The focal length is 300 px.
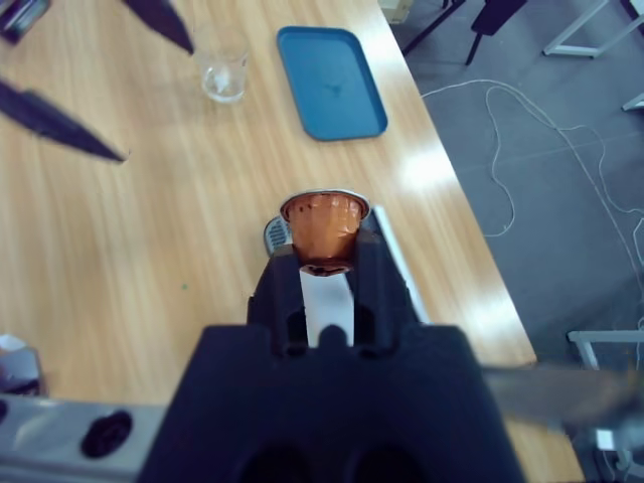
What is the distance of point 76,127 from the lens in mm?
153

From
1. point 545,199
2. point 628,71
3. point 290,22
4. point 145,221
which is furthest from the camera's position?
point 628,71

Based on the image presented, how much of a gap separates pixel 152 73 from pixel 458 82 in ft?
6.428

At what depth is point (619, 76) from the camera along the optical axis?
259.5 cm

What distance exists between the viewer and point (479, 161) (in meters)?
1.757

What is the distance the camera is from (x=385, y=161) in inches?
21.79

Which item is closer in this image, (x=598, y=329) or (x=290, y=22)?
(x=290, y=22)

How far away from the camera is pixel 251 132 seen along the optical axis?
48.6cm

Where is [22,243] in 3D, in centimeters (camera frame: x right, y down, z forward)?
(-37.6, -1.5, 35.4)

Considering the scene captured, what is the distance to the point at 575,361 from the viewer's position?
159.3cm

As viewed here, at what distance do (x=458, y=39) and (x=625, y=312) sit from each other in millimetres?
2058

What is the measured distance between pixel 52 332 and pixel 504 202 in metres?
1.973

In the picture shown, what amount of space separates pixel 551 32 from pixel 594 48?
452 mm

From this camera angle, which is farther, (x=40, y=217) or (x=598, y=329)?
(x=598, y=329)

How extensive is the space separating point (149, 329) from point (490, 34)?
2055 mm

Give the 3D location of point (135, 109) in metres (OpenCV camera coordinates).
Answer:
(-0.289, -0.217, 0.438)

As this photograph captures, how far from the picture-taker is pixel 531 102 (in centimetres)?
206.5

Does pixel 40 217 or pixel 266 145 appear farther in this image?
pixel 266 145

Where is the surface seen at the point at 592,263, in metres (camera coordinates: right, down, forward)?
(1.625, 0.048, 1.832)

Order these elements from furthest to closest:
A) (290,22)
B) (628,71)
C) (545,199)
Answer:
(628,71) → (545,199) → (290,22)

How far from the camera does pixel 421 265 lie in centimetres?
52.0

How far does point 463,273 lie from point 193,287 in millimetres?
448

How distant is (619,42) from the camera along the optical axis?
9.199 ft
